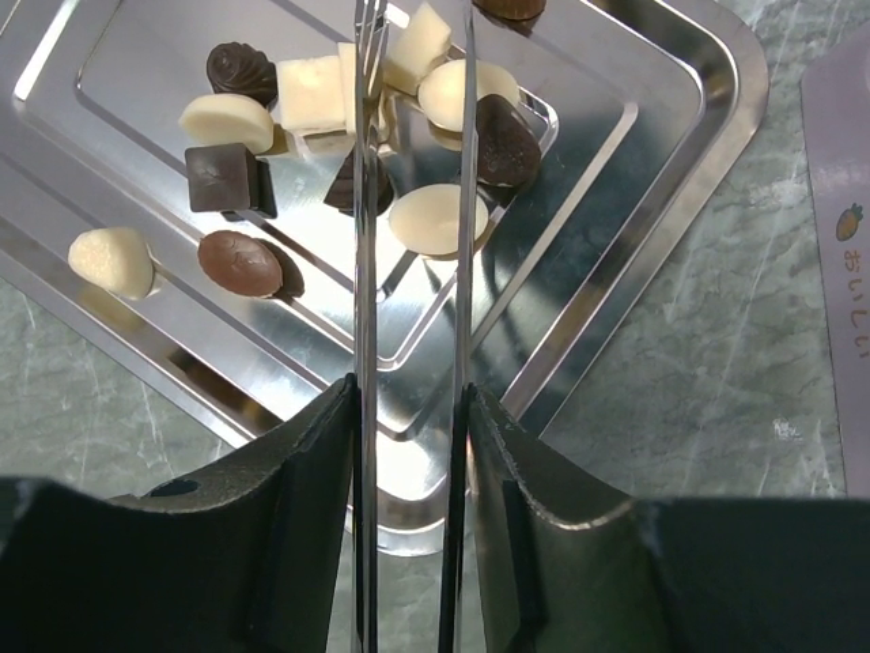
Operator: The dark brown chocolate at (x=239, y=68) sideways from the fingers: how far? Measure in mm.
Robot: Left 76 millimetres
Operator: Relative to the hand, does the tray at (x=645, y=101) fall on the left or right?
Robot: Right
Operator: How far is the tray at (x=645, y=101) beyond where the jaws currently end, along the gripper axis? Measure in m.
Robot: Roughly 0.131 metres
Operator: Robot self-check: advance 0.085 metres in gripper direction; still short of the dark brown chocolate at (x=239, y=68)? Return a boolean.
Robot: True
